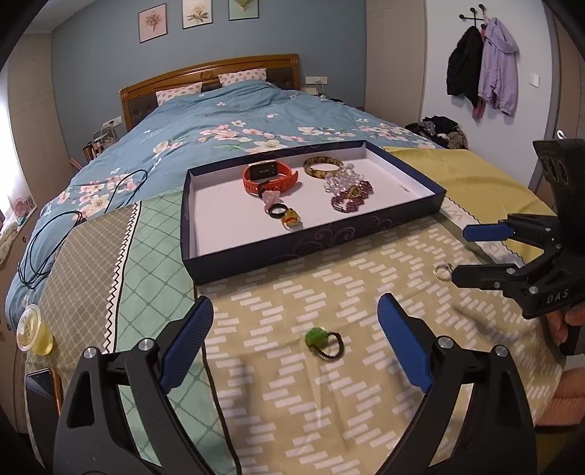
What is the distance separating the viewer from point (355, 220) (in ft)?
0.649

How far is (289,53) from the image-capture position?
175.1 centimetres

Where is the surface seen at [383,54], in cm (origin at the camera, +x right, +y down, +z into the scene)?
(94.8, -193.2, 167.4)

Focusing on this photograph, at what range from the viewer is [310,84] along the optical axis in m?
2.046

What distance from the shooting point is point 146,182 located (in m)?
0.479

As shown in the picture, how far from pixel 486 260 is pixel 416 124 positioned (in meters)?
1.784

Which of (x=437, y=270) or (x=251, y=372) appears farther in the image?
(x=437, y=270)

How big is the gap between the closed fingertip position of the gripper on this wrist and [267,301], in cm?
4.6

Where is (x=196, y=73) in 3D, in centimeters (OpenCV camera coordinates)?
(-92.1, -152.1, 155.4)

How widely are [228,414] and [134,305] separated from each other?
126 millimetres

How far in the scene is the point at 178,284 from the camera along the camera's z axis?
178mm

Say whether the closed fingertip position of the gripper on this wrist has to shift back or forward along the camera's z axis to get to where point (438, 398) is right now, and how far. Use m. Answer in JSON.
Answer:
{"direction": "back", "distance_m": 0.089}

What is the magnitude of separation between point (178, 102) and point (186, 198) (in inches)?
71.09

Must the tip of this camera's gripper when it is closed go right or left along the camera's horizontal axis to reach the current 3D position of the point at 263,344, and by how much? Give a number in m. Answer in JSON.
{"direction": "left", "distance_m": 0.021}

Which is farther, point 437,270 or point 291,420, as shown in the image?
point 437,270

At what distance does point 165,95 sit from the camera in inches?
58.37

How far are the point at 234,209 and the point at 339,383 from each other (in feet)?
0.702

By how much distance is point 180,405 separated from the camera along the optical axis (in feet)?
0.329

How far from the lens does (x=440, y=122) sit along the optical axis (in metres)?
1.329

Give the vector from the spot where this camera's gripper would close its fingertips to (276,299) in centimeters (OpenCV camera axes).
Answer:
(-1.4, 1.5, 3.9)

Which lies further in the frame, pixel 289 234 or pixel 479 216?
pixel 479 216

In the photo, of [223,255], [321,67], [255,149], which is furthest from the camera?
[321,67]

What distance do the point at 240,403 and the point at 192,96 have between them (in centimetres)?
208.3

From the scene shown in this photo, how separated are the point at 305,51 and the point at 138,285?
255.2cm

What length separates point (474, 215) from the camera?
24.7cm

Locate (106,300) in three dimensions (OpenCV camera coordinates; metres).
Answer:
(-0.186, 0.064, 0.157)

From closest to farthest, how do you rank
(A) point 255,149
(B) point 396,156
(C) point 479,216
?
(C) point 479,216
(B) point 396,156
(A) point 255,149
